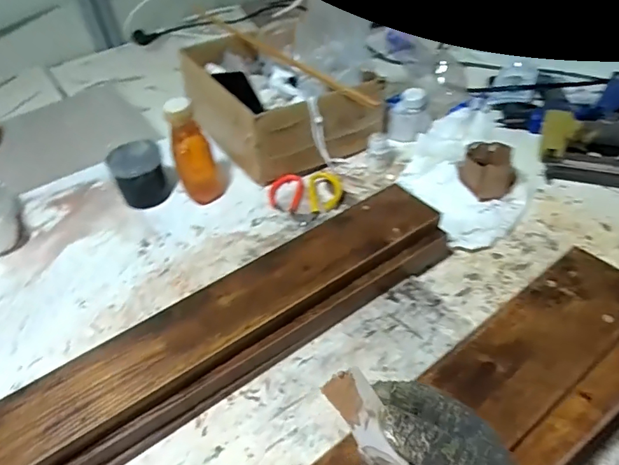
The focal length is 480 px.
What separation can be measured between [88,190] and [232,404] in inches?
19.54

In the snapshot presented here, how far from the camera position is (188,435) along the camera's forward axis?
1.567 ft

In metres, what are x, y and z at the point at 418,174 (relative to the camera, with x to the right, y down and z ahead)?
(0.177, -0.093, 0.768)

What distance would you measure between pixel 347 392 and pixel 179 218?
1.609 ft

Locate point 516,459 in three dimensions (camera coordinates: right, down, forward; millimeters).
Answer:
(159, 174, 366)

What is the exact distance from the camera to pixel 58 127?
103.9 cm

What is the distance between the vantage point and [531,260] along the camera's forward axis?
24.72 inches

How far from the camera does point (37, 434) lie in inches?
16.95

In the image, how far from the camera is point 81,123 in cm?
107.5

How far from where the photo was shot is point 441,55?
43.58 inches

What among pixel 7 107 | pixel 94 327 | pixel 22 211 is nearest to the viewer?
pixel 94 327

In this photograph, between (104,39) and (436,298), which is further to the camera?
(104,39)

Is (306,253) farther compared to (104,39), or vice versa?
(104,39)

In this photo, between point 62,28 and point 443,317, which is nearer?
point 443,317

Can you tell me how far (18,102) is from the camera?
1.104 metres

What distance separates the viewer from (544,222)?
685mm

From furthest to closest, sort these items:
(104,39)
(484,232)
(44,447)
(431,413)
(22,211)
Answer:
(104,39), (22,211), (484,232), (44,447), (431,413)

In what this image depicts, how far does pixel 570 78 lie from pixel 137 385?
3.045 feet

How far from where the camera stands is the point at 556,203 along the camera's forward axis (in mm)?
705

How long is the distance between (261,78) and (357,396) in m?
0.708

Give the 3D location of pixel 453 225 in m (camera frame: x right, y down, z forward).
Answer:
(0.207, -0.010, 0.681)

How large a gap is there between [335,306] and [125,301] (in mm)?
275

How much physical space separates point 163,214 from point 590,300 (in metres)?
0.585
